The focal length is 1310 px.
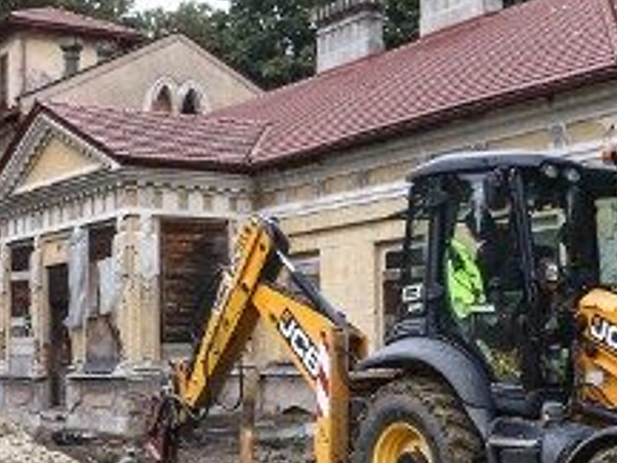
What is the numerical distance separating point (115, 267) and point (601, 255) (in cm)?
1231

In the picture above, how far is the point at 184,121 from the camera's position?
22.0 meters

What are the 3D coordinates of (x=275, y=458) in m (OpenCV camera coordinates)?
(-0.36, 2.58, 15.33)

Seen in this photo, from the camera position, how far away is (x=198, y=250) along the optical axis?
67.4ft

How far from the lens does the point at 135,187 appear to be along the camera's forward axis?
789 inches

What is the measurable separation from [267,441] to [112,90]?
12.9 meters

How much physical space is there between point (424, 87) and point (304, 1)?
64.3 feet

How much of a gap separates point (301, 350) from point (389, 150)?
9.02 m

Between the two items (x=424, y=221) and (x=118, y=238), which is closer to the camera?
(x=424, y=221)

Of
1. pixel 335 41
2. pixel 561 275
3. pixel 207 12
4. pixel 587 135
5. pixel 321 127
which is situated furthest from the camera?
pixel 207 12

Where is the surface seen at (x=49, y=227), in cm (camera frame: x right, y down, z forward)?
(-427, -9, 2233)

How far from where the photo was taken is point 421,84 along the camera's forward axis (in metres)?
19.2

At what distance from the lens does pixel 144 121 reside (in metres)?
21.5

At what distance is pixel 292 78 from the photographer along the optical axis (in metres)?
36.1

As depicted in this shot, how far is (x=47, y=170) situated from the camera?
74.2ft

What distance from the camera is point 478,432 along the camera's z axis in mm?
8887

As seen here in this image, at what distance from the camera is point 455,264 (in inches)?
369

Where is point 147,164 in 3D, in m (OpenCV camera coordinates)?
(-2.42, -1.03, 20.05)

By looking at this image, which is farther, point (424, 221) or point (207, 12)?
point (207, 12)

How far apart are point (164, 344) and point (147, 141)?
3143mm

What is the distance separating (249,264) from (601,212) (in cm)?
266

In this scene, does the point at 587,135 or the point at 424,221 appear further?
the point at 587,135

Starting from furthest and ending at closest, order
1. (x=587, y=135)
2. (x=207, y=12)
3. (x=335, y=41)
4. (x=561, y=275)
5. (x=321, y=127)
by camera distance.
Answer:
(x=207, y=12), (x=335, y=41), (x=321, y=127), (x=587, y=135), (x=561, y=275)
